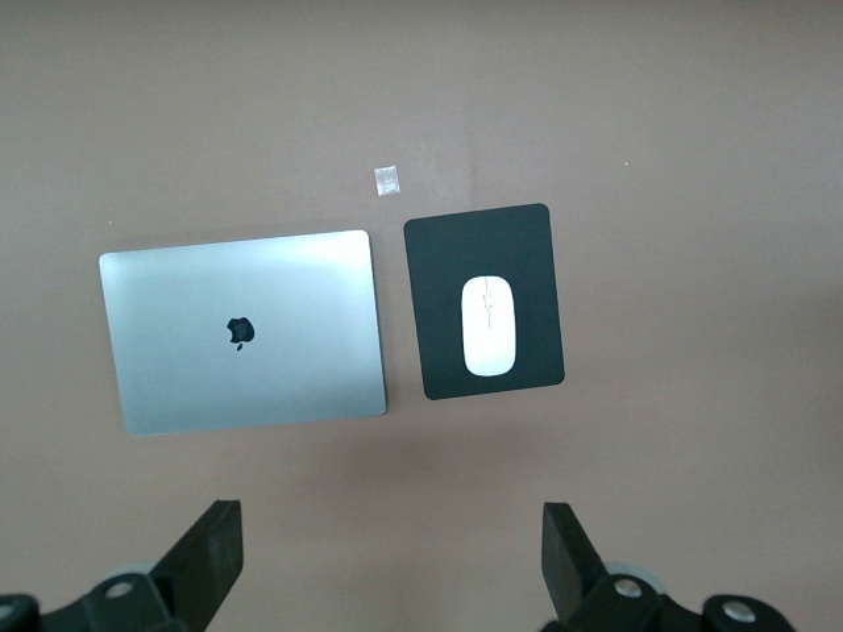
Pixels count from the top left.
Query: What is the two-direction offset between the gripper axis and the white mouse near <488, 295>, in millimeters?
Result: right by 80 mm; up by 55 mm
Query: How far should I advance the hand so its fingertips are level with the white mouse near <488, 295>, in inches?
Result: 16.4 in
